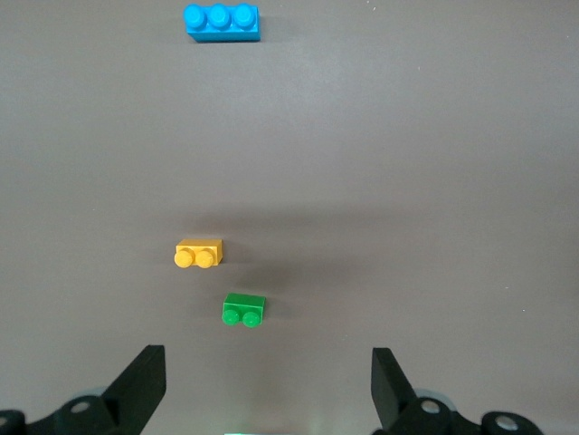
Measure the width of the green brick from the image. ~6.5 cm
